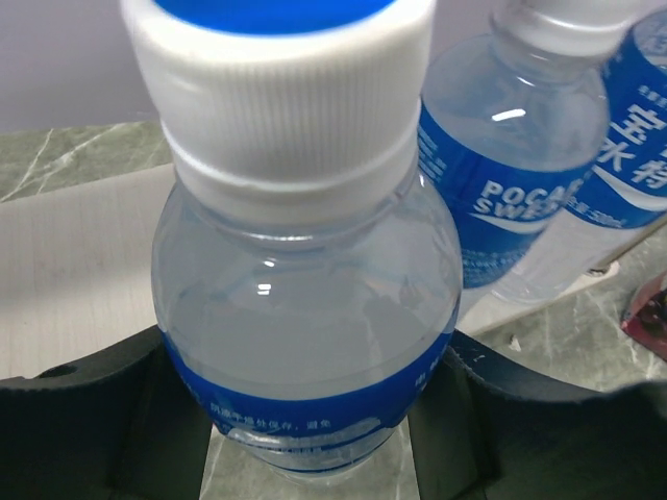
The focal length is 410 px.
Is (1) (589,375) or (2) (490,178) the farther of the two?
(1) (589,375)

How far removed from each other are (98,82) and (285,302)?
41.5cm

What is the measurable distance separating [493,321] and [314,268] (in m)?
0.227

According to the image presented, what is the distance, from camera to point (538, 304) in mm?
270

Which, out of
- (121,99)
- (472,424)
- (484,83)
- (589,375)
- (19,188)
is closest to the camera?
(472,424)

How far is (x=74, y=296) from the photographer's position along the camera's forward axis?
255mm

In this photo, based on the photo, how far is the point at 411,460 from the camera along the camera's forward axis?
27.8cm

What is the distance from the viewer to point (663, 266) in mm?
369

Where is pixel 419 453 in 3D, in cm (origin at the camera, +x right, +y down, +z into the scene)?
(2.4, 5.5, 11.1)

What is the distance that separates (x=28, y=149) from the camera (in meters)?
0.393

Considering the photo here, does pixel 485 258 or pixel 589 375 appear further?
pixel 589 375

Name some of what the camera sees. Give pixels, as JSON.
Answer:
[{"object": "held water bottle", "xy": [302, 302]}]

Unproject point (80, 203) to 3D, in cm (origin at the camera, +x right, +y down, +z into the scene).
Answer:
(-17.9, -3.5, 28.9)

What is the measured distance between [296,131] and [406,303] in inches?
1.49

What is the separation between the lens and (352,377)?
7.1cm

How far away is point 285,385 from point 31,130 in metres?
0.470

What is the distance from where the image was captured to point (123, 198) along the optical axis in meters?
0.293

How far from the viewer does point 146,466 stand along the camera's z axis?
0.081m
